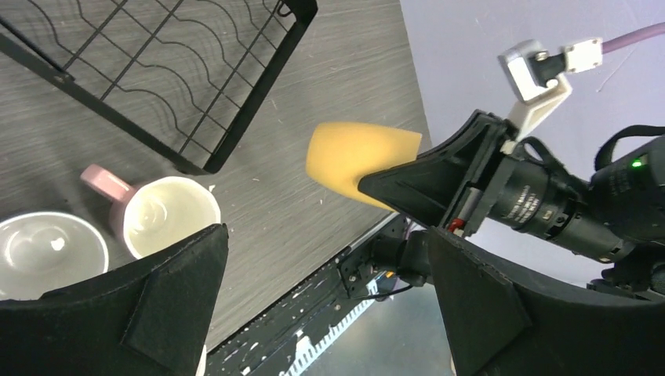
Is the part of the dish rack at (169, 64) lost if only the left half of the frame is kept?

No

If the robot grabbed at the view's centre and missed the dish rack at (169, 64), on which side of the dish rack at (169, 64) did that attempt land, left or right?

Right

